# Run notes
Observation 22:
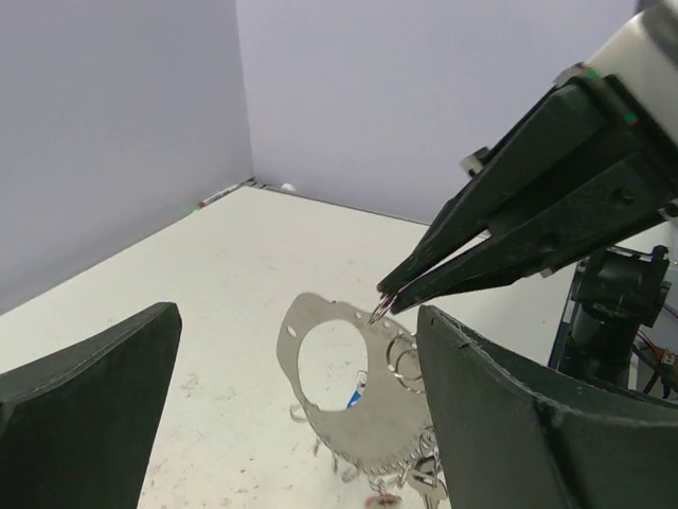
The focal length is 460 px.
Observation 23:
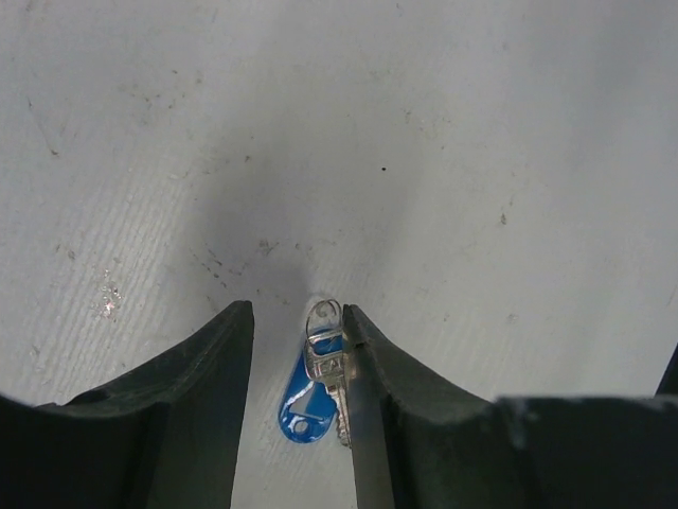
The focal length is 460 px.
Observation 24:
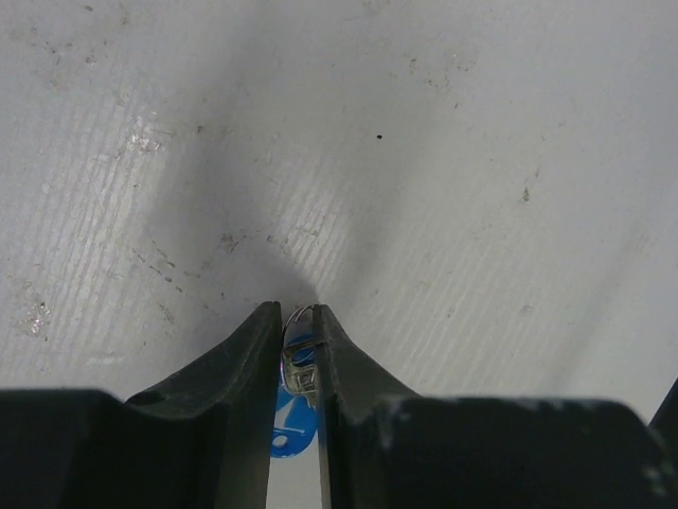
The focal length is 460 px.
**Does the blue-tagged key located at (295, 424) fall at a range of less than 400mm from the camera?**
yes

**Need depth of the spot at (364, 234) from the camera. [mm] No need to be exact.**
153mm

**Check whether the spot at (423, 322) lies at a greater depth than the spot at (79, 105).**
yes

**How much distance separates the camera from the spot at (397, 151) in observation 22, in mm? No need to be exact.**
918mm

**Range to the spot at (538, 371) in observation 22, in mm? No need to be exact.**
93mm

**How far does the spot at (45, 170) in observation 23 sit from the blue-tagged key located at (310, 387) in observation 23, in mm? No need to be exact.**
129mm

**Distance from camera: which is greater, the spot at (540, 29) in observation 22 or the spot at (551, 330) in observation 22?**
the spot at (540, 29) in observation 22

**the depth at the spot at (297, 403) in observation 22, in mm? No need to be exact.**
507mm

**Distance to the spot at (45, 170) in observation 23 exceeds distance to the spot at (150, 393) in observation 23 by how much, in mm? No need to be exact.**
82mm

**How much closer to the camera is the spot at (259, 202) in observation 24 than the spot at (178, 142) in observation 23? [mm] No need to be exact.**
27mm

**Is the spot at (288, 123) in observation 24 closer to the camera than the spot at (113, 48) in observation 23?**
yes

